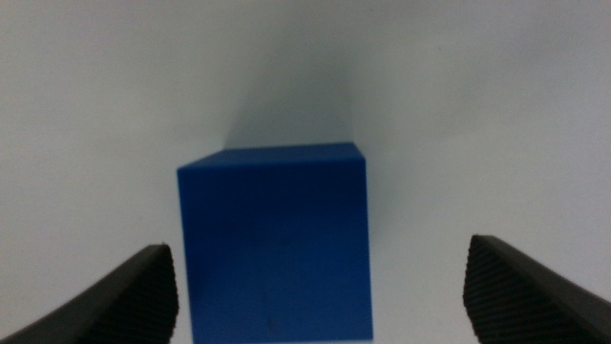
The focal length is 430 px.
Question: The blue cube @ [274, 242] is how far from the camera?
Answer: Approx. 12.2 cm

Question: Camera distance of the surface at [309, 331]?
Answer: Approx. 12.7 cm

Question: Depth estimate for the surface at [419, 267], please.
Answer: Approx. 16.7 cm

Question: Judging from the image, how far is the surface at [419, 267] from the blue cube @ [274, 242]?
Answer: Approx. 7.2 cm

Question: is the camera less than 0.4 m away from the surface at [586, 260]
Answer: Yes

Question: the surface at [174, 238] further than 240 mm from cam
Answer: No

